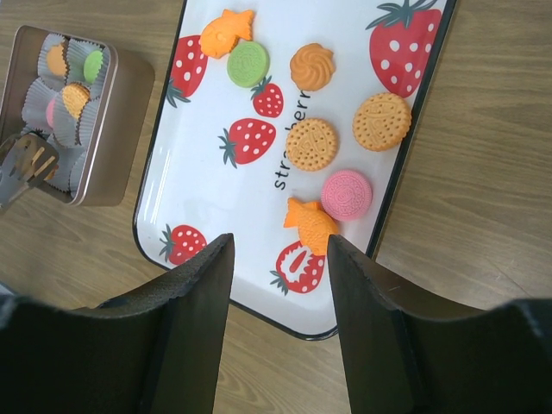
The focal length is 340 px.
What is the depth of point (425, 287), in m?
0.274
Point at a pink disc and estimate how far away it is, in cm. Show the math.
Position in the image: (346, 191)
Opposite edges: (346, 170), (346, 220)
Apparent size = 220 - 170 = 50 px
Real size ≈ 4.3 cm
Distance from the camera = focal length · real size / apparent size = 340 · 4.3 / 50 = 29.2 cm
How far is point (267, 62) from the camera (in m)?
0.324
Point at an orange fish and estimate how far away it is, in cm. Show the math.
Position in the image: (221, 34)
Opposite edges: (201, 46), (253, 15)
Apparent size = √((253 - 201)² + (46 - 15)²) = 61 px
Real size ≈ 6.1 cm
Distance from the camera = focal length · real size / apparent size = 340 · 6.1 / 61 = 34.0 cm
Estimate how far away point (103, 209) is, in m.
0.432
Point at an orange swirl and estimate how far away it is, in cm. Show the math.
Position in the image: (313, 68)
Opposite edges: (308, 45), (316, 90)
Apparent size = √((316 - 308)² + (90 - 45)²) = 46 px
Real size ≈ 4.0 cm
Distance from the camera = focal length · real size / apparent size = 340 · 4.0 / 46 = 29.6 cm
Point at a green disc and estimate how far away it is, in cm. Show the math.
Position in the image: (247, 60)
Opposite edges: (232, 80), (263, 48)
Apparent size = √((263 - 232)² + (80 - 48)²) = 45 px
Real size ≈ 4.4 cm
Distance from the camera = focal length · real size / apparent size = 340 · 4.4 / 45 = 33.2 cm
